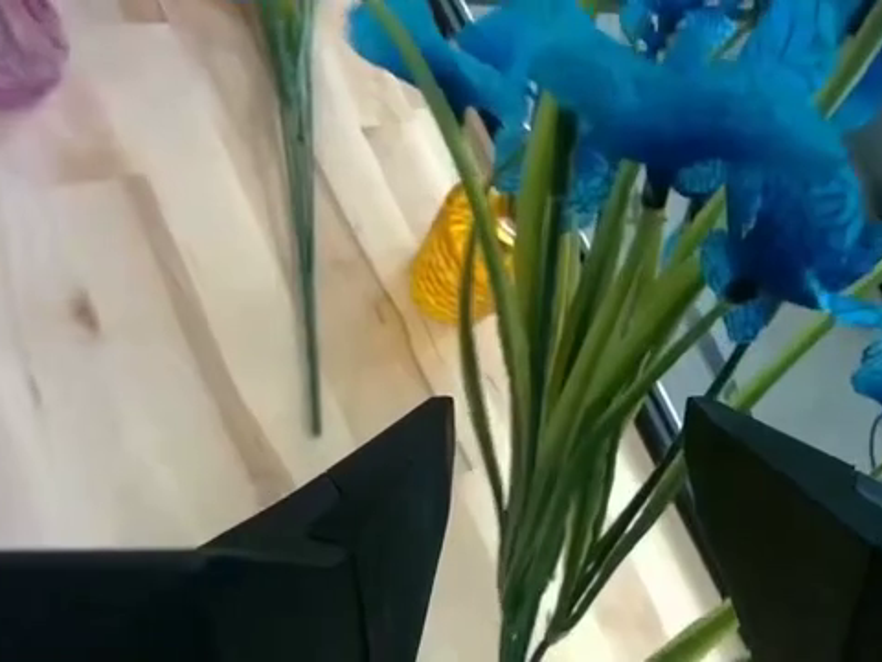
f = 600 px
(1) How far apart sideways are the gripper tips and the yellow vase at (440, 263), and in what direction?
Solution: 60 mm to the left
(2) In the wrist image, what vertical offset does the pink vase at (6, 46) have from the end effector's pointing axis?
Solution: 79 mm up
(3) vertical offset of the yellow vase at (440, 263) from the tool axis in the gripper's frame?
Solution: 30 mm down
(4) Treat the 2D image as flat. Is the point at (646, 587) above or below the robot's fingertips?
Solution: below
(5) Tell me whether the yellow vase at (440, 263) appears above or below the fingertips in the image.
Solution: above
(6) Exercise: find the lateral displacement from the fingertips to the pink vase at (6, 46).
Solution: 243 mm to the left
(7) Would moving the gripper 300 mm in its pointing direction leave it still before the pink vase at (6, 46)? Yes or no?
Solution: no
